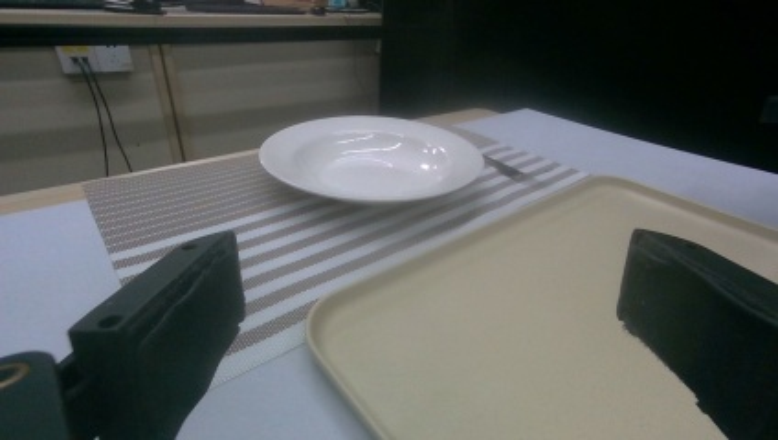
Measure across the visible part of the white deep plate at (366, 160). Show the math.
Actual size ≈ 20.7 cm
Edges: (259, 159), (481, 159)
Size in the image = 481 − 259 = 222 px
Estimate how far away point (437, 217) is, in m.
0.351
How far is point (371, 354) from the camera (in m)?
0.213
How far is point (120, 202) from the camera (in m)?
0.341
